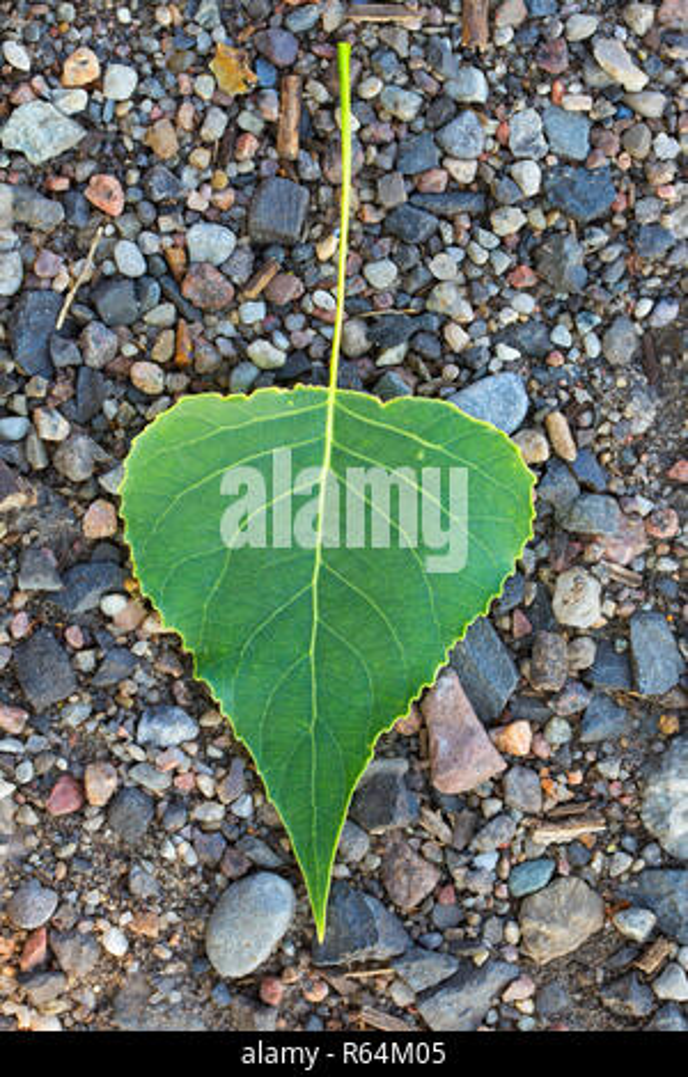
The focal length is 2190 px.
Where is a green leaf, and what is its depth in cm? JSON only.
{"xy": [308, 574], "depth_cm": 31.0}
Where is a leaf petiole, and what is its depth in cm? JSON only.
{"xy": [345, 198], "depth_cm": 32.2}
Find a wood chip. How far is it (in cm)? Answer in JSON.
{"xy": [81, 278], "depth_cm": 32.5}
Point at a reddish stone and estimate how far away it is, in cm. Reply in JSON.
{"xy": [457, 739], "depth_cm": 32.3}
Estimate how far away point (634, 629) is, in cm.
33.0
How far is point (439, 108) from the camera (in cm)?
33.0
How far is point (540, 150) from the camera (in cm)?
33.2
